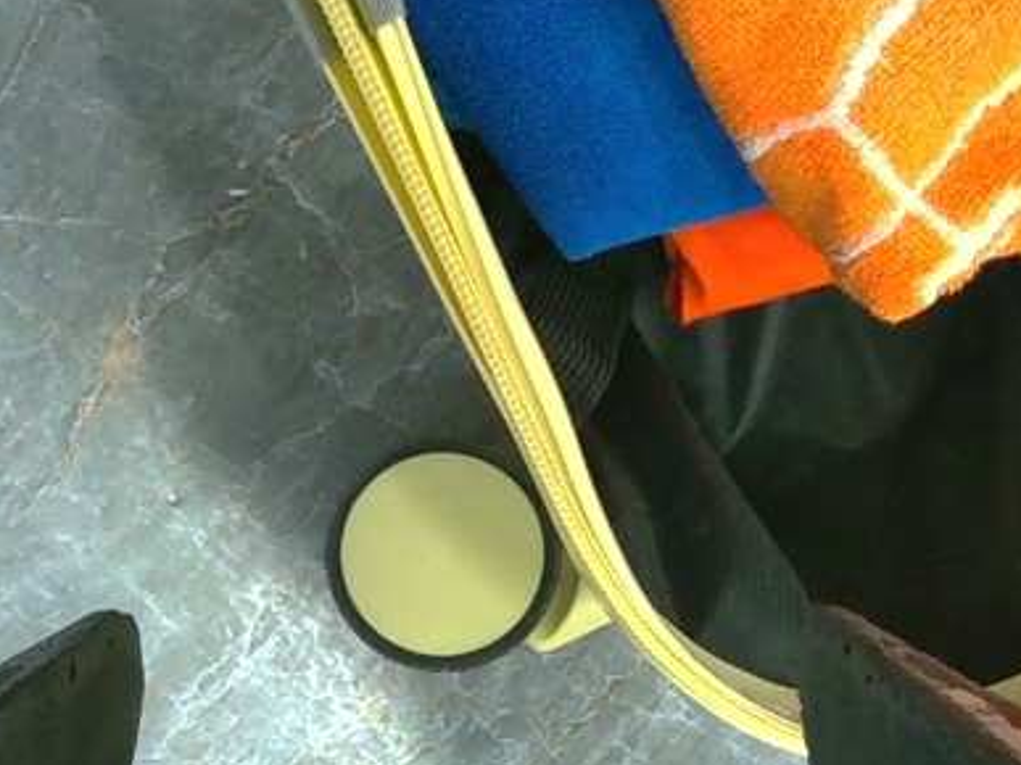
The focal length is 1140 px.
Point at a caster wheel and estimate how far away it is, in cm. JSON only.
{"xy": [441, 539], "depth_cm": 26.1}
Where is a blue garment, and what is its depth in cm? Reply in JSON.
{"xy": [565, 83], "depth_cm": 22.2}
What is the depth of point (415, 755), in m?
0.325
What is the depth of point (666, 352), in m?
0.293
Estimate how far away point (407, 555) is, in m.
0.261
